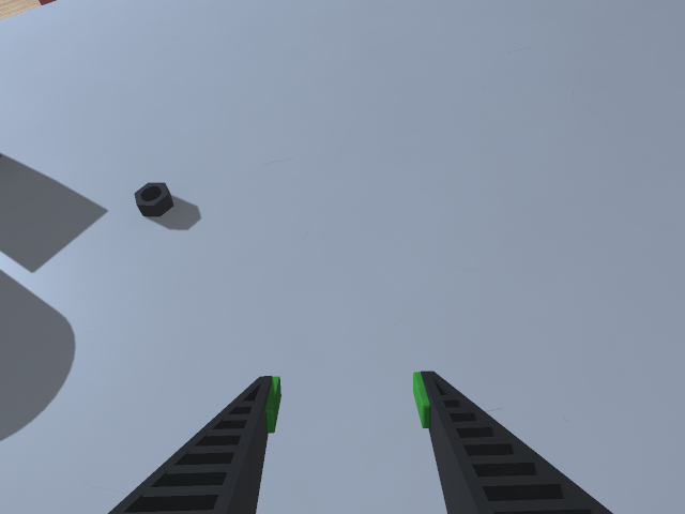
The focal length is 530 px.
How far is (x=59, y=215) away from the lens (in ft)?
1.09

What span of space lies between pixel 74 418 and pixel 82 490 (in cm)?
3.5

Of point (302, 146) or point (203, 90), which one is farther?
point (203, 90)

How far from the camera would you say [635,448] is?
21.1 centimetres

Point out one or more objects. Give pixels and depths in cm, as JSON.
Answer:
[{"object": "nut", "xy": [151, 195], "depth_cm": 33.0}]

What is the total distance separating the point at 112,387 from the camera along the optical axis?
0.833 ft

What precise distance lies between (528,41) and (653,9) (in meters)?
0.10

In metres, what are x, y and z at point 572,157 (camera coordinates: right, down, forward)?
(0.135, -0.058, 0.315)

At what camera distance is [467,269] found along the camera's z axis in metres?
0.27

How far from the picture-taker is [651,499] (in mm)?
199

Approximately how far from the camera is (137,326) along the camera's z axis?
0.900ft

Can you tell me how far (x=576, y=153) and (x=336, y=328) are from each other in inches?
7.08

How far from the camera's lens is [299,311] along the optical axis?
0.27 m

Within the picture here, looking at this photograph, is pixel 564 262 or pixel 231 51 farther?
pixel 231 51

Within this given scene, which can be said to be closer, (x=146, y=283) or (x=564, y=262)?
(x=564, y=262)

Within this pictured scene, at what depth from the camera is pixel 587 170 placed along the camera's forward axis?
0.31 m

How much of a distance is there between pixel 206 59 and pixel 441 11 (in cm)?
19.5

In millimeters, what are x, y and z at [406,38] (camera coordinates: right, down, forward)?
(50, -171, 417)
